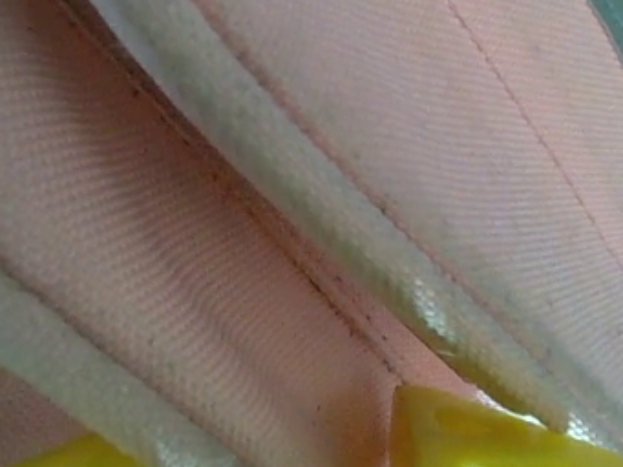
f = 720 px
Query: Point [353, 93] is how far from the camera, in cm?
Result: 8.5
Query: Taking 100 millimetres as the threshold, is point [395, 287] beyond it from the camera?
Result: No.
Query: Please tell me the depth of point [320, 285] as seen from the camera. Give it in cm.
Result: 9.3
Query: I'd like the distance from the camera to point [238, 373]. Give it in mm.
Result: 79
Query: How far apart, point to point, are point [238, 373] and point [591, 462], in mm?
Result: 37
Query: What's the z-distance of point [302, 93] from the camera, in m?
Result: 0.079
